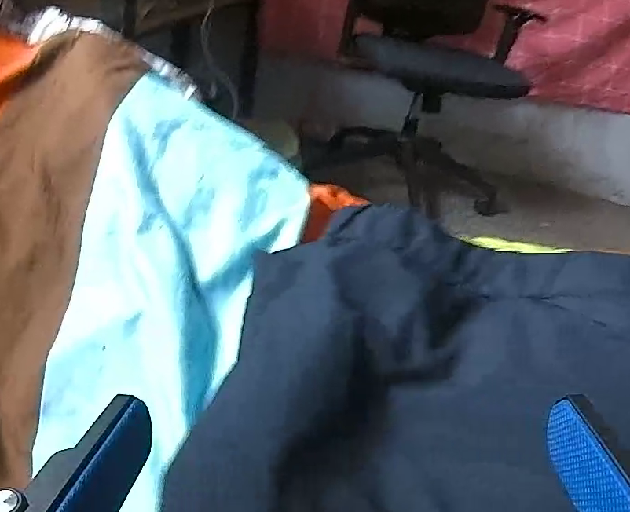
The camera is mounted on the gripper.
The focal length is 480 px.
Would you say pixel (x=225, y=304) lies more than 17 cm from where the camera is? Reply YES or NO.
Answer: YES
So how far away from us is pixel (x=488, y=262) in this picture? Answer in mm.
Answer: 244 mm
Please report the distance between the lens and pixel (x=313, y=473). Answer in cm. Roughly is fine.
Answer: 15 cm
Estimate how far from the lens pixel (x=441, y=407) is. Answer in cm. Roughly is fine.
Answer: 17 cm
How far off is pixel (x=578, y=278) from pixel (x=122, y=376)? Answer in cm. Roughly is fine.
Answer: 28 cm
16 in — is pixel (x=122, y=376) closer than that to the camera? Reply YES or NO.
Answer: YES
